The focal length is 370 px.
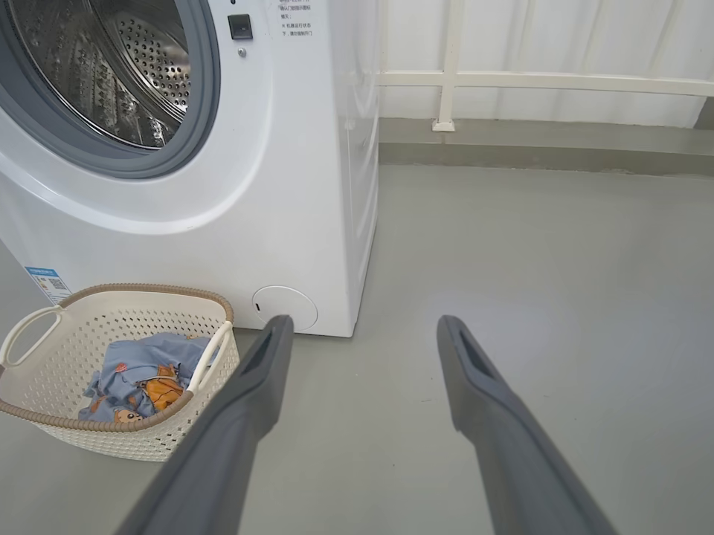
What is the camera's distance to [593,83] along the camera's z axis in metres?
0.997

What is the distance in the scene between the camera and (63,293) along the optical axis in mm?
610

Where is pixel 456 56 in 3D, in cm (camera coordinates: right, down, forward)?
(26.8, -57.1, 100.2)

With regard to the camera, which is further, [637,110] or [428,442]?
[637,110]

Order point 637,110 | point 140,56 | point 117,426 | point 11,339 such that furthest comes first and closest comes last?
point 637,110 > point 140,56 > point 11,339 > point 117,426

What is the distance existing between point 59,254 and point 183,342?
0.247 metres

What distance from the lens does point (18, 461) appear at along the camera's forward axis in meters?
0.467

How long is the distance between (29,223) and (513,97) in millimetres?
1209

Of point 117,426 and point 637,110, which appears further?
point 637,110

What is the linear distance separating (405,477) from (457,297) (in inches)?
12.68

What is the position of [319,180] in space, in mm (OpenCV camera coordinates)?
(-41, -95, 409)

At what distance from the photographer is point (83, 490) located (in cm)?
43.9

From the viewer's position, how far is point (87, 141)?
0.459 m

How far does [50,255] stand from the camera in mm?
554

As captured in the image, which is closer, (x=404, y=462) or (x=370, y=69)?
(x=404, y=462)

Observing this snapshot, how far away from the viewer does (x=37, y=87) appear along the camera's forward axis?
0.436 m

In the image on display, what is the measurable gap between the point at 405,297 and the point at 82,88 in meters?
0.575

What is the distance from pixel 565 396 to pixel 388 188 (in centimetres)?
65.1

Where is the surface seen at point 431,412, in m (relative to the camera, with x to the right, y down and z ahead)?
(0.099, 0.194, 0.498)

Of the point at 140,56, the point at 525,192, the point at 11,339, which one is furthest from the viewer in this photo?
the point at 525,192

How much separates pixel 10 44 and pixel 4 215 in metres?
0.243

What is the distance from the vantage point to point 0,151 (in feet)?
1.501

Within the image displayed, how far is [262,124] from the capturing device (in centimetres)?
39.1
